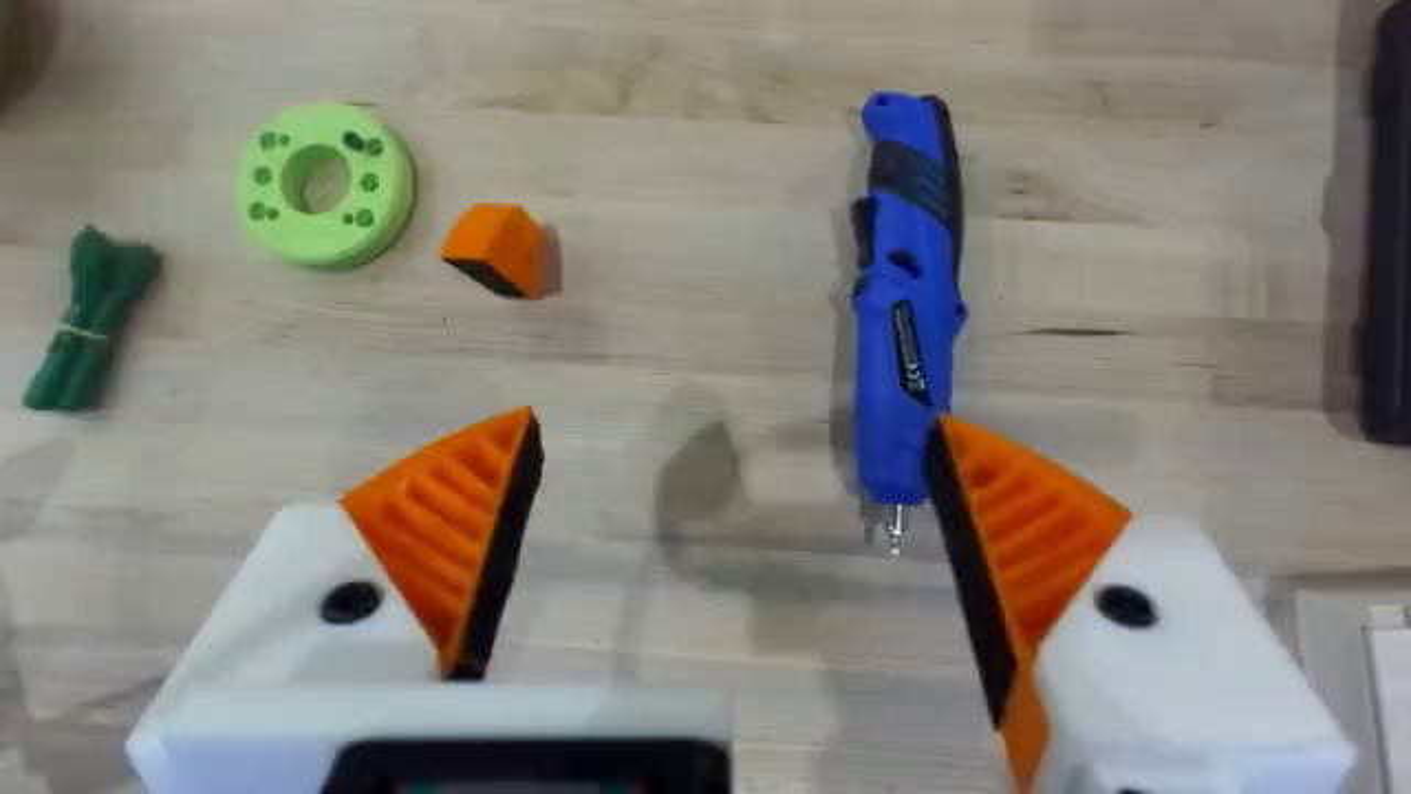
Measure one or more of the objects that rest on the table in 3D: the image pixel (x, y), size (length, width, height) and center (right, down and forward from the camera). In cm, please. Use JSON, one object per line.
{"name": "orange plastic fingertip", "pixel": [499, 245], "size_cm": [3.8, 2.9, 7.4], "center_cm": [-10.1, -7.1, 39.6]}
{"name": "green plastic ring", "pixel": [375, 210], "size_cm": [9.0, 8.6, 2.4], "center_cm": [-19.9, -11.1, 43.0]}
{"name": "green cable bundle", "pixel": [109, 279], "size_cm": [9.4, 3.0, 2.8], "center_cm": [-31.9, -3.7, 42.8]}

